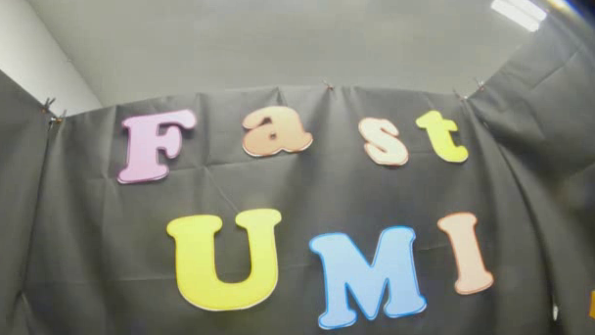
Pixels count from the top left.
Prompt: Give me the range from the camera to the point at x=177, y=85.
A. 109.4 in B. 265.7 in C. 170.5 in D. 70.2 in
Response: A

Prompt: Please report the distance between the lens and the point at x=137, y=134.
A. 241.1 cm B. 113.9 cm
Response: B

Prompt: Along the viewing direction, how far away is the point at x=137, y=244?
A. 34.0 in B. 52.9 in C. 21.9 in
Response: A

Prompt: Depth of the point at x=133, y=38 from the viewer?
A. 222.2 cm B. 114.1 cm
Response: A

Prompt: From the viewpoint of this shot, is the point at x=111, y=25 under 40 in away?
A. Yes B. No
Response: B

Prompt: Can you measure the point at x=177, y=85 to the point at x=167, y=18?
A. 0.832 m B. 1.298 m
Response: A

